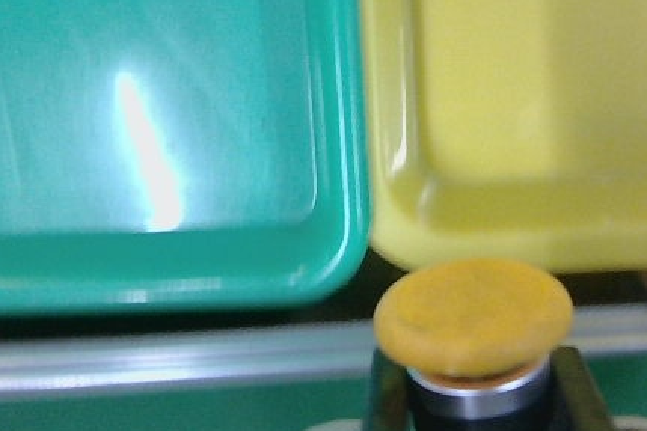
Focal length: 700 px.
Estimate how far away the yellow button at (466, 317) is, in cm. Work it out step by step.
Physical size: about 3.9 cm
Opposite edges: (374, 317), (570, 317)
Size in the image = 570 - 374 = 196 px
Distance from the camera = focal length * physical size / size in the image = 700 * 3.9 / 196 = 13.9 cm
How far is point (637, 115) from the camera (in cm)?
25.3
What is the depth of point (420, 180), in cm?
24.7
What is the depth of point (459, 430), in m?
0.13
